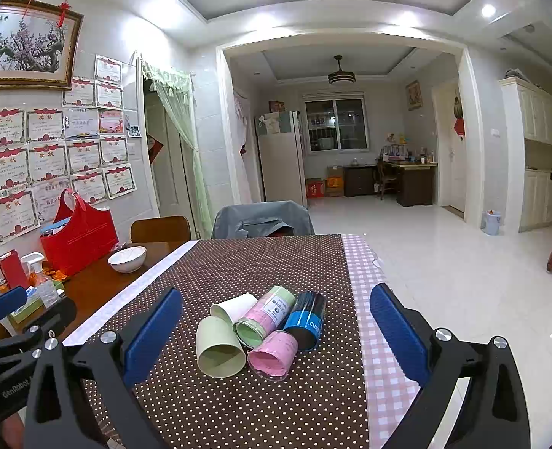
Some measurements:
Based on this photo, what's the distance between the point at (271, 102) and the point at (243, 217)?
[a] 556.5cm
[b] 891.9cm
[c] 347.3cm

c

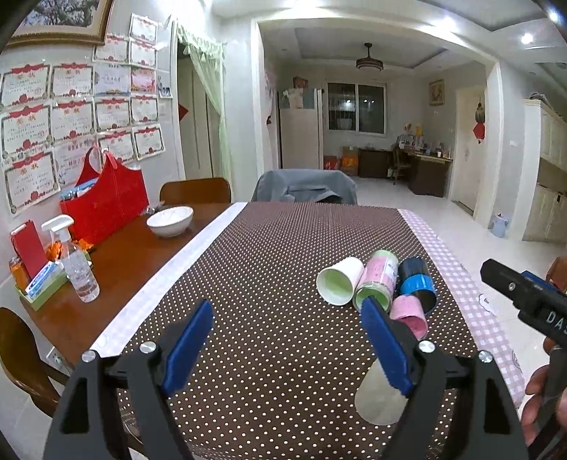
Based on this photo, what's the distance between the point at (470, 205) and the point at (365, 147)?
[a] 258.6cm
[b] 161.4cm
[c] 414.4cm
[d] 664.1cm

a

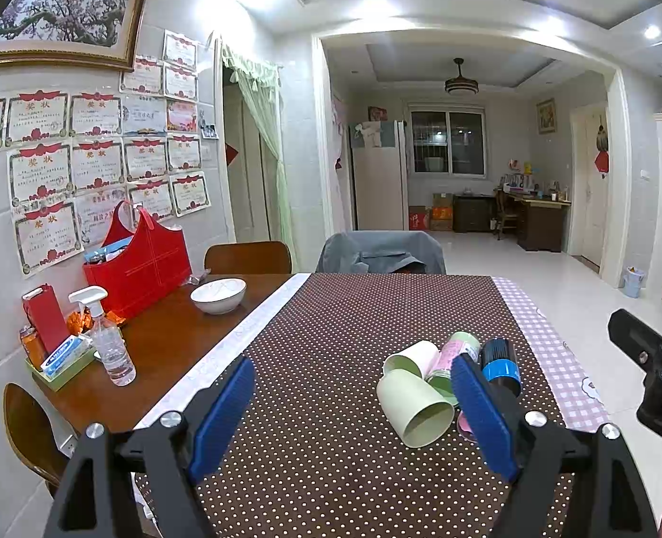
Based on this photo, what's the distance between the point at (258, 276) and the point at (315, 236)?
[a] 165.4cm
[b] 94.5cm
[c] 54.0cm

a

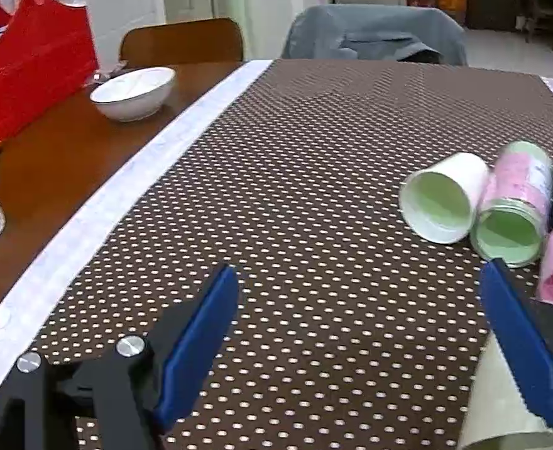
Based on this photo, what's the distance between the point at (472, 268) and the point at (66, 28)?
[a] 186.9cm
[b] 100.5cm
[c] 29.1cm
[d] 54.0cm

b

